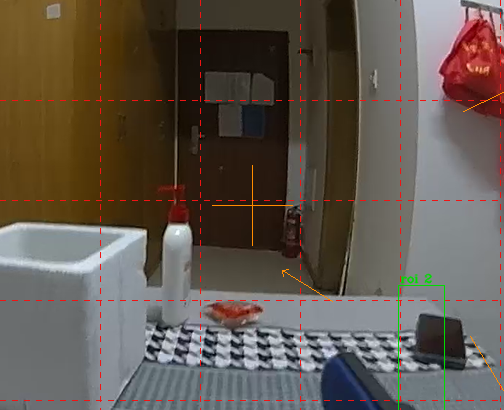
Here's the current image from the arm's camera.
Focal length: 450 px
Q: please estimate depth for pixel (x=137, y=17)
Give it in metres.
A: around 2.48 m
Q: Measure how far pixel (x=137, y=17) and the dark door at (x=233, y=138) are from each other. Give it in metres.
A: around 1.80 m
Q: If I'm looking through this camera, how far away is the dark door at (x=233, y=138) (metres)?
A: around 4.13 m
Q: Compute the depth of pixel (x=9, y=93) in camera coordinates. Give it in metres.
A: around 1.55 m
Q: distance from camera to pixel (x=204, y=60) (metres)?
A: around 4.03 m
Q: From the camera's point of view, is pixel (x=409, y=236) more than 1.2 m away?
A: yes
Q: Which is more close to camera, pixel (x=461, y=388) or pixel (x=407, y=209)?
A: pixel (x=461, y=388)
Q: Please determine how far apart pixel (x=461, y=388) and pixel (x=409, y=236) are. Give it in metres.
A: around 1.14 m
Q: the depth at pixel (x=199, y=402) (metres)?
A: around 0.43 m
